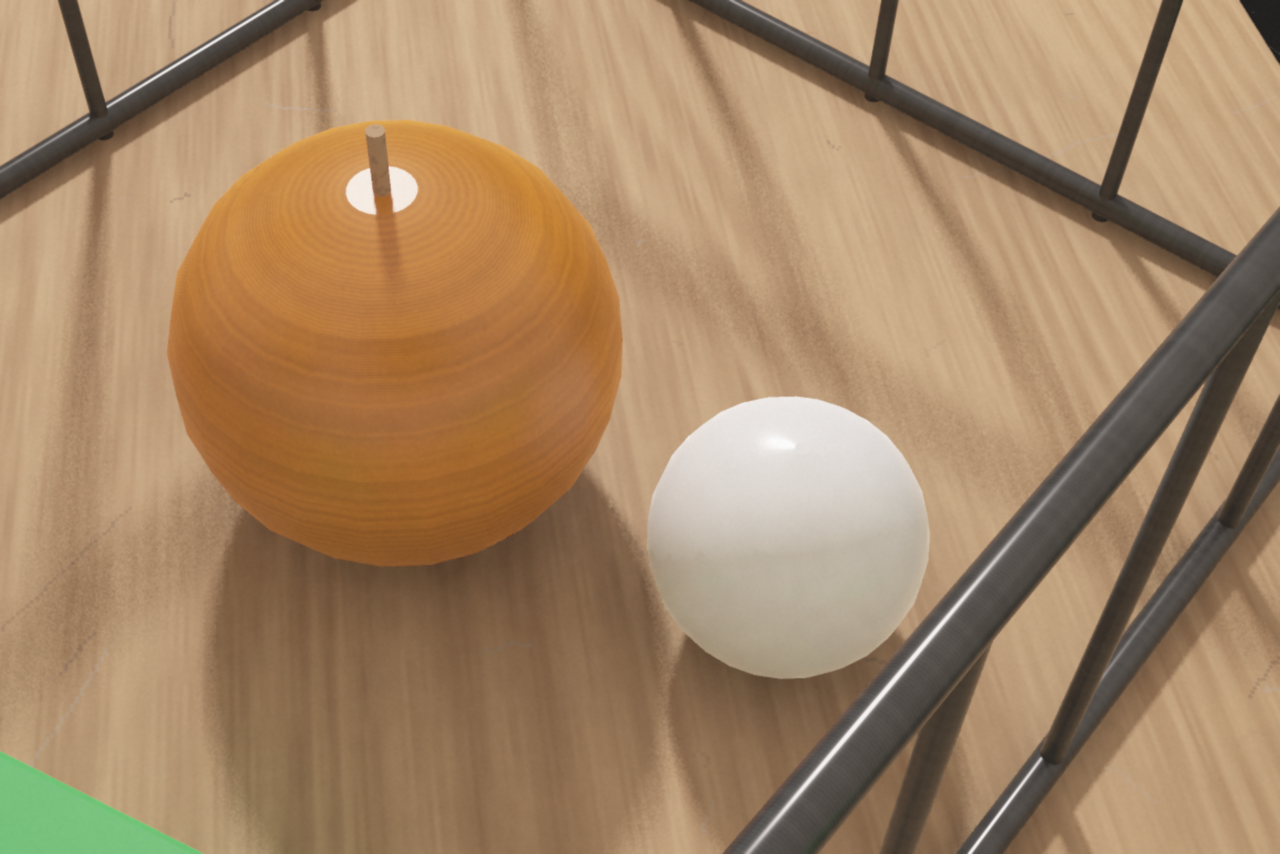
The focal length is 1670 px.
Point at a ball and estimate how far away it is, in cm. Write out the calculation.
Pixel: (788, 537)
Edge pixels: (647, 538), (929, 538)
Size in pixels = 929 − 647 = 282 px
Real size ≈ 3.9 cm
Distance = focal length × real size ÷ size in pixels = 1670 × 3.9 ÷ 282 = 23.1 cm
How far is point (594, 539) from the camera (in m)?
0.260
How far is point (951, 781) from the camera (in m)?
0.235
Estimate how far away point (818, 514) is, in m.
0.217
